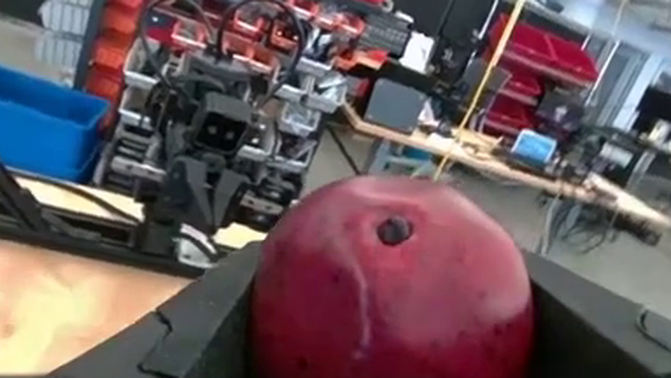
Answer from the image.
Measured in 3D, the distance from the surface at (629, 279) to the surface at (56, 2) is 405 centimeters.
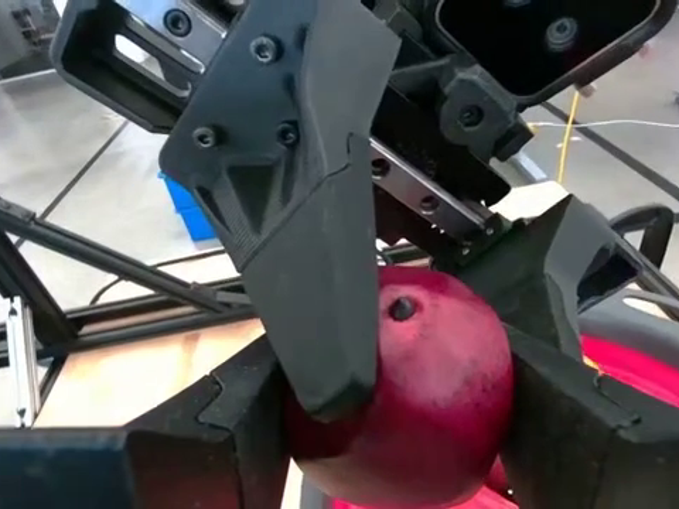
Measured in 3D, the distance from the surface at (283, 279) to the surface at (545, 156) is 283 centimeters.
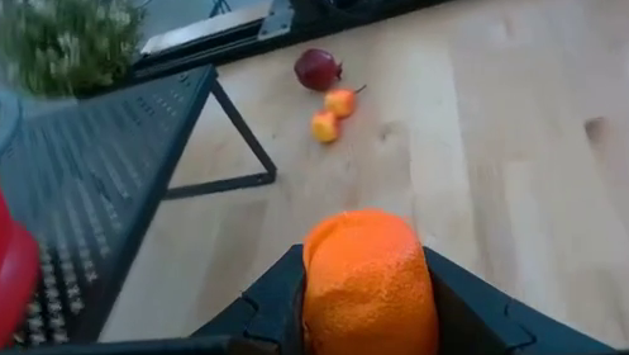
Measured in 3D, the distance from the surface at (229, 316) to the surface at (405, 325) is 3 centimeters.
